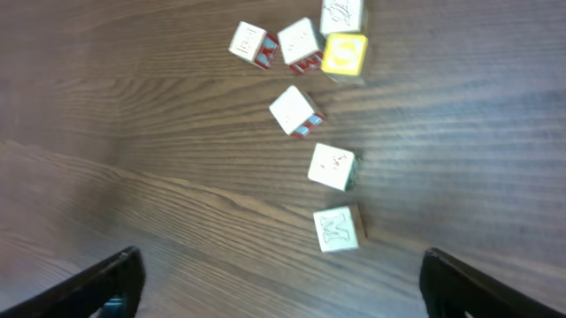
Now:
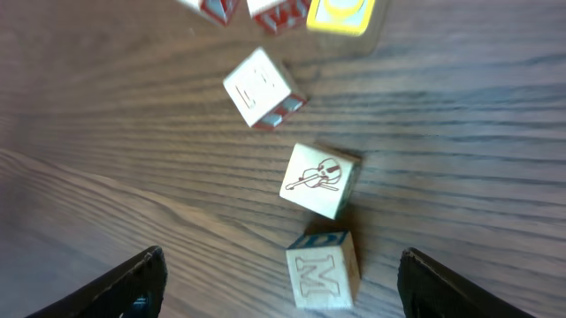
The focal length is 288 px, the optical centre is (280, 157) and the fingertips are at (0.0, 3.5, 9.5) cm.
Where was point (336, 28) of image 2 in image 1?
[341, 70]
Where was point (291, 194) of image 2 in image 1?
[315, 176]
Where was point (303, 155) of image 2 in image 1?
[322, 150]
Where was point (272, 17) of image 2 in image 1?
[300, 65]
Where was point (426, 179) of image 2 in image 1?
[405, 164]
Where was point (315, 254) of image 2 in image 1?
[331, 213]
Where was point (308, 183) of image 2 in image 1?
[326, 167]
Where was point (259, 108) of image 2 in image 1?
[293, 122]
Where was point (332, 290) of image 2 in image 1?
[344, 236]
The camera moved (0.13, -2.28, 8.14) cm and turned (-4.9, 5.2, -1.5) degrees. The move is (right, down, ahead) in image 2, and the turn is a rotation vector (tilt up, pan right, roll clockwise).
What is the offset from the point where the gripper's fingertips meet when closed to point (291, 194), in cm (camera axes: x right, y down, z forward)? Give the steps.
Same point in image 1: (315, 176)
Lens distortion: small
With the camera's turn undone = (315, 176) rotated by (4.9, -5.2, 1.5) degrees = (288, 152)
Parallax in y = 152 − 194 = -42 px
Pixels from centre = 152 − 157 = -5 px
Depth = (focal length × move down − pixels from centre × move ahead) / parallax = (288 × (-2.28) − (-5) × 8.14) / (-42) = (-656.64 − (-40.7)) / (-42) = -615.94 / (-42) = 14.7 cm
Right of the camera = (x − centre x) × depth / focal length = (291 − 280) × 14.7 / 288 = 0.6 cm
Down from the camera = (y − centre y) × depth / focal length = (194 − 157) × 14.7 / 288 = 1.9 cm
From the fingertips = (right, down, depth) − fingertips = (0.6, 1.9, 14.7) − (0.0, 3.5, 9.5) = (0.6, -1.6, 5.2) cm
Between the fingers? no
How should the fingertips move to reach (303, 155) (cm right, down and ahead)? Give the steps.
Same point in image 1: (322, 150)
Lens distortion: small
With the camera's turn undone = (322, 150) rotated by (4.9, -5.2, 1.5) degrees = (296, 126)
Parallax in y = 126 − 155 = -29 px
Pixels from centre = 126 − 157 = -31 px
Depth = (focal length × move down − pixels from centre × move ahead) / parallax = (288 × (-2.28) − (-31) × 8.14) / (-29) = (-656.64 − (-252.34)) / (-29) = -404.3 / (-29) = 13.9 cm
Right of the camera = (x − centre x) × depth / focal length = (303 − 280) × 13.9 / 288 = 1.1 cm
Down from the camera = (y − centre y) × depth / focal length = (155 − 157) × 13.9 / 288 = -0.1 cm
From the fingertips = (right, down, depth) − fingertips = (1.1, -0.1, 13.9) − (0.0, 3.5, 9.5) = (1.1, -3.6, 4.4) cm
Between the fingers? no
